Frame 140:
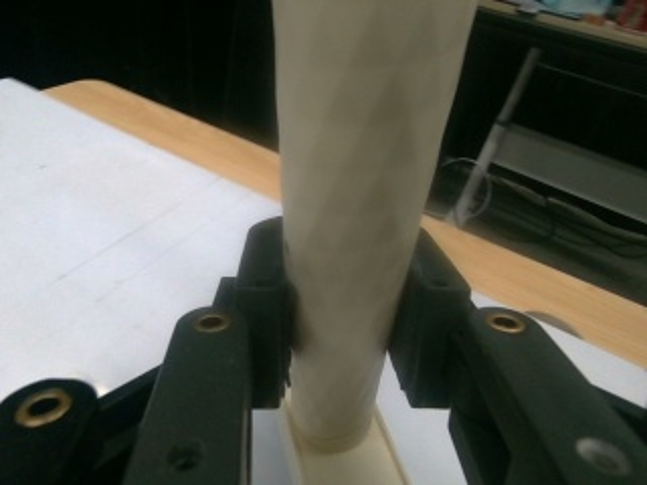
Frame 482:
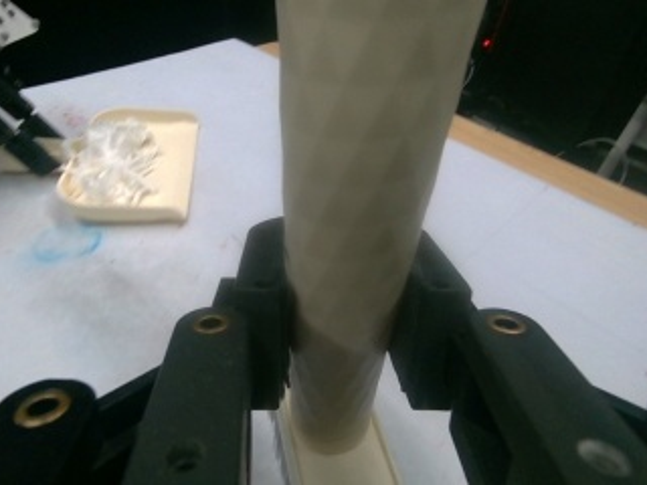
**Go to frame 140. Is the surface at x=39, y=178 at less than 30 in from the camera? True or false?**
True.

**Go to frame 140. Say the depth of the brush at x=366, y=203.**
I'd estimate 2.6 in.

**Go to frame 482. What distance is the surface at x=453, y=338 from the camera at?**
It's 3.1 in away.

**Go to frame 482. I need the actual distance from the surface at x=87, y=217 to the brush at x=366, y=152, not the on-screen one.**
Somewhere around 13.6 in.

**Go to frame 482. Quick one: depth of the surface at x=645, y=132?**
The depth is 56.7 in.

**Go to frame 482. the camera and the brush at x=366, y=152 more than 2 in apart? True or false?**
True.

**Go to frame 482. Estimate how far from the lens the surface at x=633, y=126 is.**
Around 56.0 in.

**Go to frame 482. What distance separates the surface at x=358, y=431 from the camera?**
4.9 in.

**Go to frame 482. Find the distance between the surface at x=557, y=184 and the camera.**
About 19.1 in from the camera.

